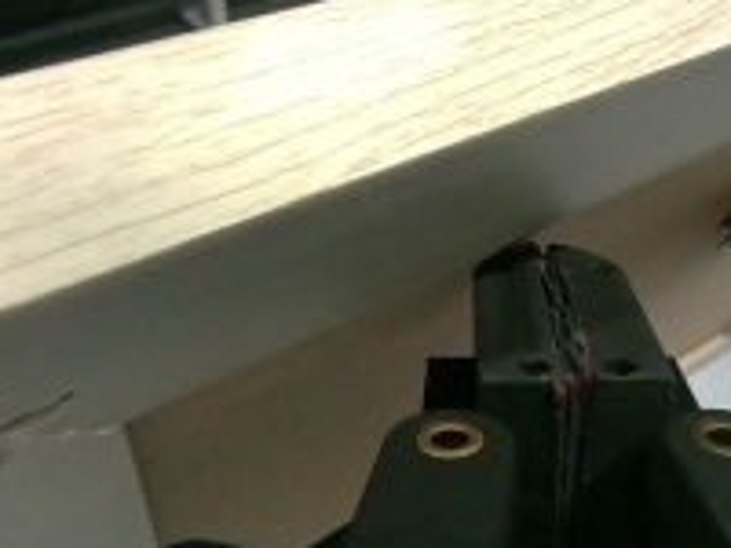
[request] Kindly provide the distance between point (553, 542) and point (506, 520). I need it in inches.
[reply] approx. 1.0 inches
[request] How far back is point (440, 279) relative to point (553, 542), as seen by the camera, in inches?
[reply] approx. 0.9 inches
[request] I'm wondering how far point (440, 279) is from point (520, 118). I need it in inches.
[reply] approx. 0.9 inches
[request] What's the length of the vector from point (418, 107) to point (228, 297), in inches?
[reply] approx. 1.2 inches
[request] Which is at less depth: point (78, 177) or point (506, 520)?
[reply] point (506, 520)
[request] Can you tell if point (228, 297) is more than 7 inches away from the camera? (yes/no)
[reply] no
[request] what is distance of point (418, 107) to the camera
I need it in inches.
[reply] approx. 3.7 inches
